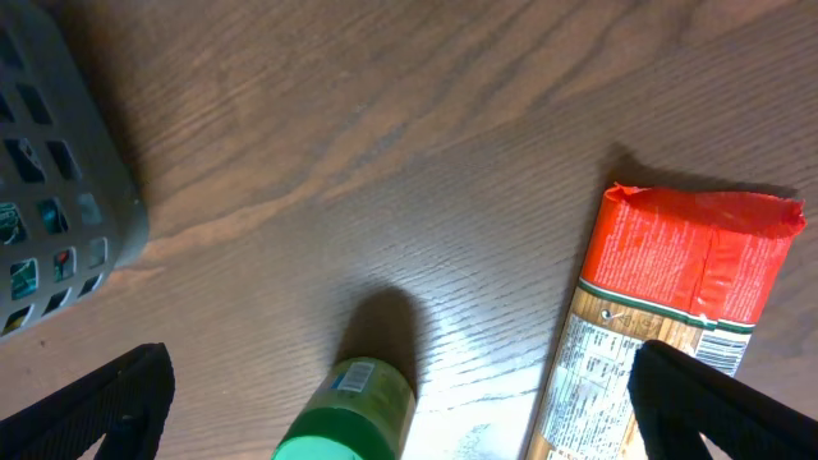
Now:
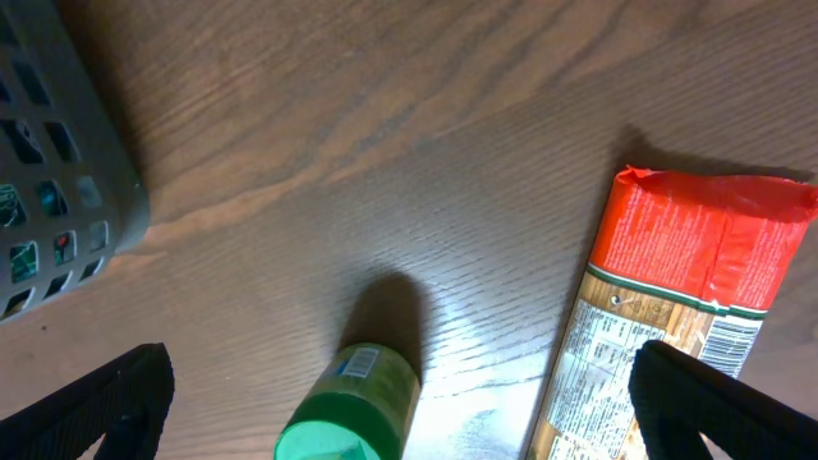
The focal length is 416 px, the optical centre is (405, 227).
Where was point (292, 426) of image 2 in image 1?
[287, 441]
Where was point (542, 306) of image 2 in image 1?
[535, 320]
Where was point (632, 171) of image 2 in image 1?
[619, 189]
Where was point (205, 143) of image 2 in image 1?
[203, 160]
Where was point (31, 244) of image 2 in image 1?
[31, 261]
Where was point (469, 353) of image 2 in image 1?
[464, 367]
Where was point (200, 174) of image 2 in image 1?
[198, 190]
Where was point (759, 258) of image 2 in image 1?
[745, 273]
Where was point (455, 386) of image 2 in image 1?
[451, 400]
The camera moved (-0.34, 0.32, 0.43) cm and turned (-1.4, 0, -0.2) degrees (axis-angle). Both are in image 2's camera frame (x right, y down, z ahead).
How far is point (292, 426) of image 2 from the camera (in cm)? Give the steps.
Same point in image 1: (287, 441)
Lens distortion: small
Without the rotation = (287, 441) rotated by (1.4, 0, 0.2) degrees = (288, 428)
Disparity in x = 288 - 292 = -4 px, too small to triangulate
Depth ≈ 21.6 cm
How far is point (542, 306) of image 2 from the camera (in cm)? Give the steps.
Same point in image 1: (535, 320)
Lens distortion: small
Without the rotation = (535, 320) rotated by (1.4, 0, 0.2) degrees = (534, 310)
Disparity in x = 534 - 542 = -8 px, too small to triangulate
Depth ≈ 25.3 cm
